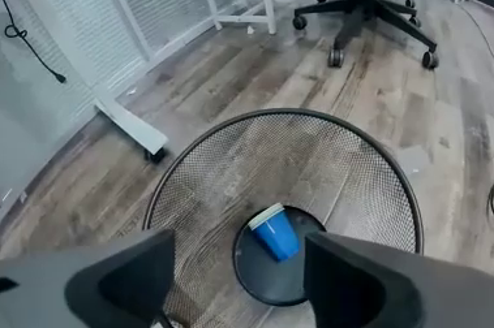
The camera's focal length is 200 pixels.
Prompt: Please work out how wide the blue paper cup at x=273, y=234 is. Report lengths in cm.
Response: ~5.9 centimetres.

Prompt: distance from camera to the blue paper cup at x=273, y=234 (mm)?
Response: ~322 millimetres.

